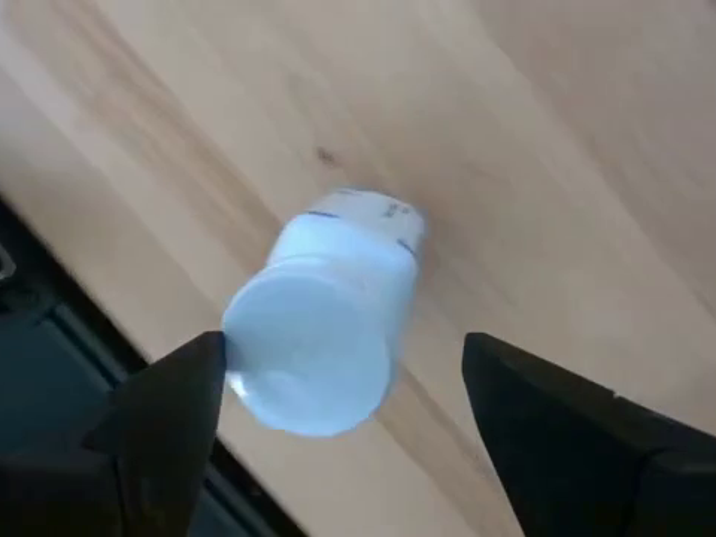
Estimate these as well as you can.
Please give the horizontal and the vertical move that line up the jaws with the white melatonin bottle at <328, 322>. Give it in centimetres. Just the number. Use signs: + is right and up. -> [-0.6, 1.0]
